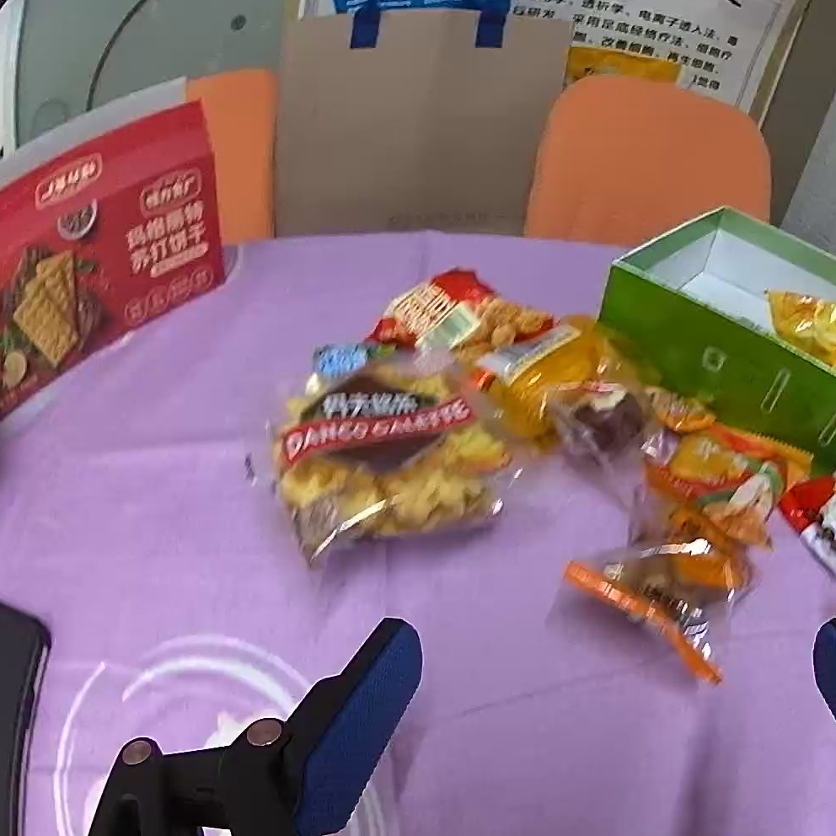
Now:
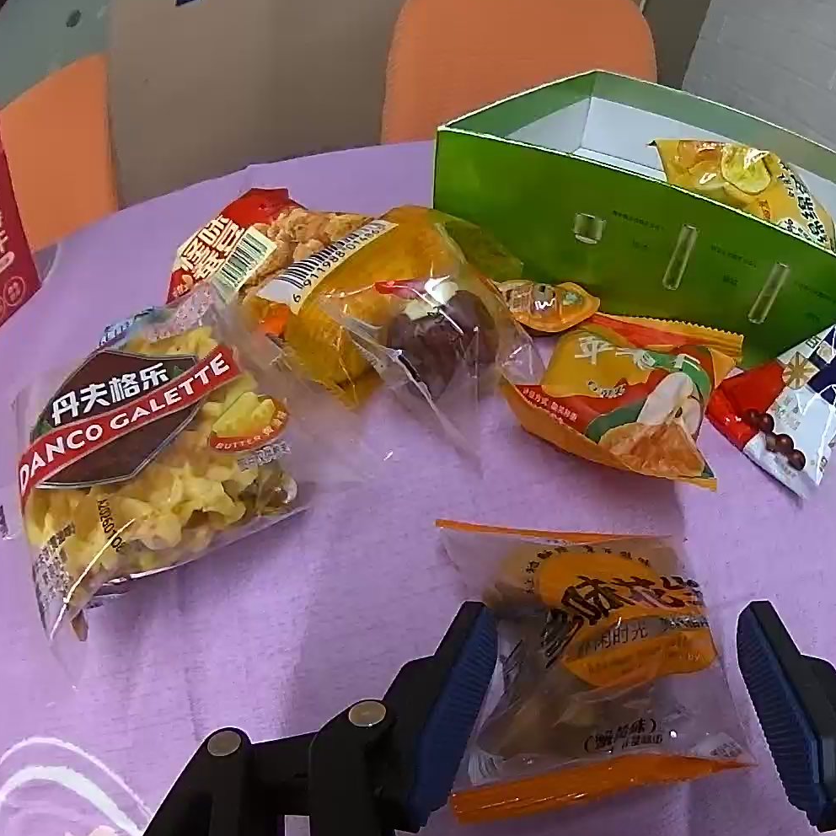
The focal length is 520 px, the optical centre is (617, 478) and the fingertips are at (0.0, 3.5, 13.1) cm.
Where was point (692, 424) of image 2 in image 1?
[765, 510]
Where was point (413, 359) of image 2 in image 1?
[597, 437]
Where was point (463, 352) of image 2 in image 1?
[626, 437]
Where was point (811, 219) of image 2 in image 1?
out of view
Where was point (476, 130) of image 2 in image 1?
[639, 268]
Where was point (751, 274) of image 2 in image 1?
[823, 409]
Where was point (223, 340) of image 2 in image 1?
[458, 391]
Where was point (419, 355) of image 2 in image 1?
[599, 434]
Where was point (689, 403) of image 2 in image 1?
[765, 495]
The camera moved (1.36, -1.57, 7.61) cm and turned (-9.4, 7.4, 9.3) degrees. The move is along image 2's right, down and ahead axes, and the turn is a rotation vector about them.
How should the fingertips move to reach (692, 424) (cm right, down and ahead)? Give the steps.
Same point in image 1: (765, 510)
Lens distortion: small
With the camera's turn undone = (765, 510) rotated by (9.4, -7.4, -9.3) degrees = (692, 406)
Disparity in y = 406 - 424 = -18 px
Pixels from centre = 406 - 478 = -72 px
Depth = (focal length * move down - pixels from centre * move ahead) / disparity = (520 * (-1.57) - (-72) * 7.61) / (-18) = (-816.4 - (-547.92)) / (-18) = -268.48 / (-18) = 14.9 cm
Right of the camera = (x - centre x) * depth / focal length = (692 - 617) * 14.9 / 520 = 2.1 cm
Down from the camera = (y - centre y) * depth / focal length = (424 - 478) * 14.9 / 520 = -1.5 cm
Offset = (right, down, depth) - fingertips = (2.1, -1.5, 14.9) - (0.0, 3.5, 13.1) = (2.1, -5.0, 1.8) cm
Between the fingers? no
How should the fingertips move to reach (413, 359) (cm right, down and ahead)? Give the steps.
Same point in image 1: (597, 437)
Lens distortion: too large to triangulate
Depth ~ 14.0 cm
Right of the camera ~ -5.9 cm
Down from the camera ~ -3.4 cm
Offset = (right, down, depth) - fingertips = (-5.9, -3.4, 14.0) - (0.0, 3.5, 13.1) = (-5.9, -6.9, 0.9) cm
Between the fingers? no
